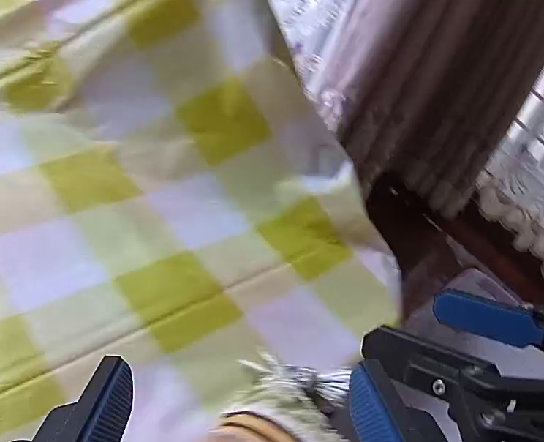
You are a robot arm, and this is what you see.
**Question:** Please tell me whether the spot at pixel 104,329 or the spot at 101,197 is farther from the camera. Answer in JSON.
**Answer:** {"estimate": "spot at 101,197"}

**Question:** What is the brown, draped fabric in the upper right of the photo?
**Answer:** It is a curtain.

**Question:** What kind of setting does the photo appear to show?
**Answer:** It appears to be an indoor space beside a curtained window.

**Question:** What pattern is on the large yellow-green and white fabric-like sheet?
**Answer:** A checked pattern

